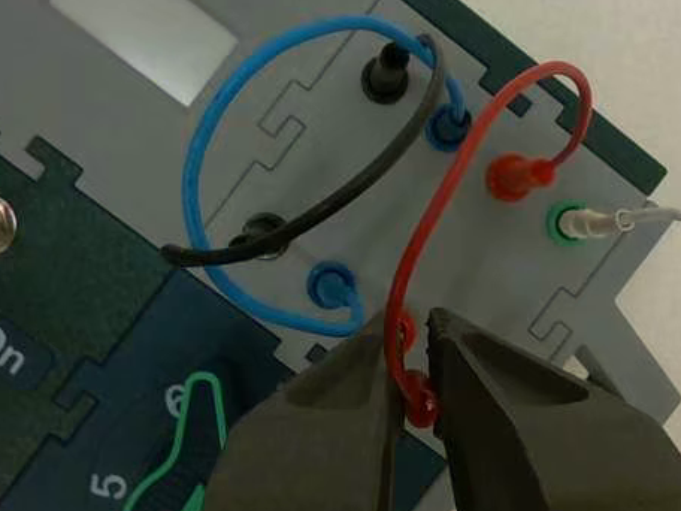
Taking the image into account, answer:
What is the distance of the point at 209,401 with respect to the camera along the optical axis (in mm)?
170

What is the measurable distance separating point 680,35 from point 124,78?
9.02 inches

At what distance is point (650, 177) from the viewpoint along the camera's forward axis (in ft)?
0.603

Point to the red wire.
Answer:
(442, 200)

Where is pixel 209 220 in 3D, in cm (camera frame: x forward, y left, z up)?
(18.6, 3.7, 1.0)

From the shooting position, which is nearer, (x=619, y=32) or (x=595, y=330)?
(x=595, y=330)

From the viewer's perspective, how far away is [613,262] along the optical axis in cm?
18.6

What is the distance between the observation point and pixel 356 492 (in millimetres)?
72

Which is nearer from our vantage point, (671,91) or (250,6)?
(250,6)

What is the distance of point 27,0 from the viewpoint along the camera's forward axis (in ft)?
0.594

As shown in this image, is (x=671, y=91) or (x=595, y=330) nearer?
(x=595, y=330)

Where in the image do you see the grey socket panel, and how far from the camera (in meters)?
(318, 178), 0.185 meters

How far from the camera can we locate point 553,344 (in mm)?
189

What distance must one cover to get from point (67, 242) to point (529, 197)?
13.5 centimetres

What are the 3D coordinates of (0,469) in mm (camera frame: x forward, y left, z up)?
(195, 99, -62)

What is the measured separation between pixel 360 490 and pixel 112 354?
0.137 meters

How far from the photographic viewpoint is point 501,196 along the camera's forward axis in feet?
0.599

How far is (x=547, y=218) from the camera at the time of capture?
0.607 feet
